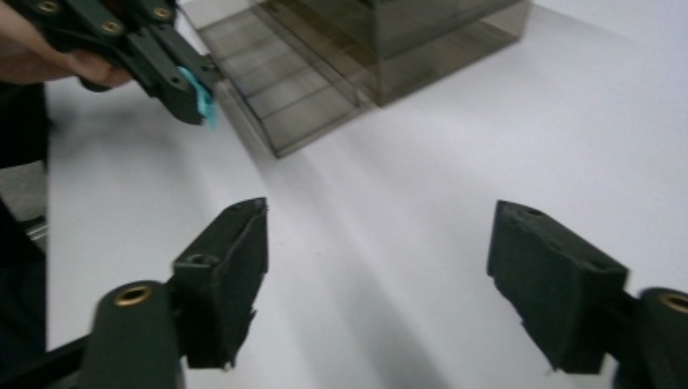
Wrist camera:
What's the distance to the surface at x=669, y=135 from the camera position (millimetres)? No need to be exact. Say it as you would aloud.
One hundred ninety-two millimetres
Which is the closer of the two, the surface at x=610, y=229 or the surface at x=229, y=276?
The surface at x=229, y=276
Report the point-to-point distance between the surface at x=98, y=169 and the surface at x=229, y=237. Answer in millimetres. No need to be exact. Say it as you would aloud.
Two hundred twenty-five millimetres
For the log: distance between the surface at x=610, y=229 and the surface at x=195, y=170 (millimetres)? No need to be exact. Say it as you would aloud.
Two hundred thirty-three millimetres
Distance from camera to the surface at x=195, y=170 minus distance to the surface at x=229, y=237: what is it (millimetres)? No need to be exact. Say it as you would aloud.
One hundred fifty-three millimetres
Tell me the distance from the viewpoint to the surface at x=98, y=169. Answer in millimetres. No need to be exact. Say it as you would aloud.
Two hundred forty-five millimetres
